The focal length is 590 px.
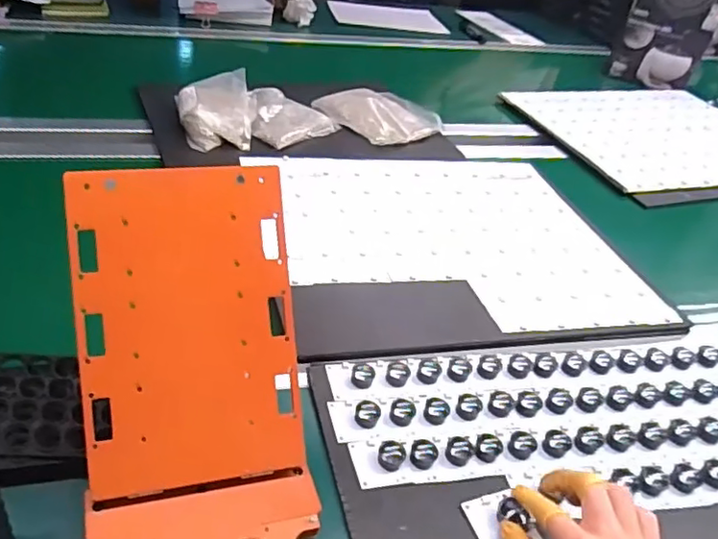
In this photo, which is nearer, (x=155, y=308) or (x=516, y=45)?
(x=155, y=308)

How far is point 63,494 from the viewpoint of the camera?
427mm

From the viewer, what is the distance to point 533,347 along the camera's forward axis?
2.204 feet

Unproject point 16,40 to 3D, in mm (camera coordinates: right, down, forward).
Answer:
(-751, -504, 1197)

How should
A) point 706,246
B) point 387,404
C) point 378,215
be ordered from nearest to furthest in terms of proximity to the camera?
point 387,404 → point 378,215 → point 706,246

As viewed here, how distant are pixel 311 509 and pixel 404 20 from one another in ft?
4.68

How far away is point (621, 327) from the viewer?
725mm

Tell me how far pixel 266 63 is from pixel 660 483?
1.18 meters

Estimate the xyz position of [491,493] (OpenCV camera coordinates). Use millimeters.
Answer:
(106, 186, 512)

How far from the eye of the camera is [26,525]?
0.40 metres

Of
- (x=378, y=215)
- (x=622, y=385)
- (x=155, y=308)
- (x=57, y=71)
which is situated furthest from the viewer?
(x=57, y=71)

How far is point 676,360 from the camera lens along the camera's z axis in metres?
0.70

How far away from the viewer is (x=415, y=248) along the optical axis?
0.75 metres

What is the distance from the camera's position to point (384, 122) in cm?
98.1

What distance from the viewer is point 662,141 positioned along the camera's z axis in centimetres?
118.4

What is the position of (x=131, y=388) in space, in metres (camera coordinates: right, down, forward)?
(-0.162, 0.085, 0.399)

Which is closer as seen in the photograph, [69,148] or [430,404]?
[430,404]

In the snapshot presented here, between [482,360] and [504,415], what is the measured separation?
0.06 meters

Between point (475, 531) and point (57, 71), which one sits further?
point (57, 71)

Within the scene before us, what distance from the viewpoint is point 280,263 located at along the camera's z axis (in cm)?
45.2

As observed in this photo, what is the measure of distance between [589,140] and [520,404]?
681 mm

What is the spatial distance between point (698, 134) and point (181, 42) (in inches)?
41.87

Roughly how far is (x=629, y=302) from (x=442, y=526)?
403mm
